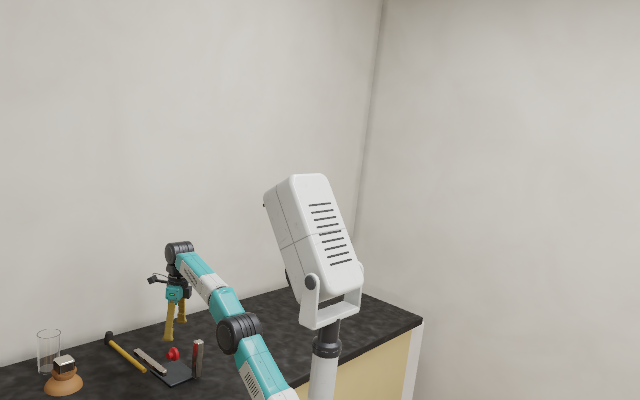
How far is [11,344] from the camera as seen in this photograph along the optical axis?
165.9 centimetres

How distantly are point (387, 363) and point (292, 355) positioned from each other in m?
0.595

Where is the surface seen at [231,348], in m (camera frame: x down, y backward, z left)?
(0.397, -1.329, 0.237)

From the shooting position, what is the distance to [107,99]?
1.731 m

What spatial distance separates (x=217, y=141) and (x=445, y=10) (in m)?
1.355

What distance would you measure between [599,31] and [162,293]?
6.997 ft

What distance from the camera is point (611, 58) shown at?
2.061 metres

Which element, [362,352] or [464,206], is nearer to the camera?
[362,352]

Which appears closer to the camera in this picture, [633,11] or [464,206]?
[633,11]

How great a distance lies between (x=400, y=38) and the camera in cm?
270.9

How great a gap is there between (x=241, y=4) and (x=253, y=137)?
0.565 metres

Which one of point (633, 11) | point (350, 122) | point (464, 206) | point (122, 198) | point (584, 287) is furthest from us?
point (350, 122)

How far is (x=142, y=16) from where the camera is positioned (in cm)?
176.3

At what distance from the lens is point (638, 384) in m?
2.077

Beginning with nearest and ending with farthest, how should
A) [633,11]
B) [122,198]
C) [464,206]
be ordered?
1. [122,198]
2. [633,11]
3. [464,206]

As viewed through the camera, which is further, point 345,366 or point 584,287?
point 584,287

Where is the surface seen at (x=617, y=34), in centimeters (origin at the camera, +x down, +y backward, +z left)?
(-68.0, -204.1, -122.3)

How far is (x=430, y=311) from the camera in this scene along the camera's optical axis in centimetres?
270.3

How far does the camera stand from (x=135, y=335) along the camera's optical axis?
1928mm

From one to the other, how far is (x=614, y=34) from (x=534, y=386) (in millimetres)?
1613

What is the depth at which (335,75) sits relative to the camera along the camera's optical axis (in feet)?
8.526

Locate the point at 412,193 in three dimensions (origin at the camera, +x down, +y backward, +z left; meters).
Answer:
(-0.036, -2.726, -0.508)

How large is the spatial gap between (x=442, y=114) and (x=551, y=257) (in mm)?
879
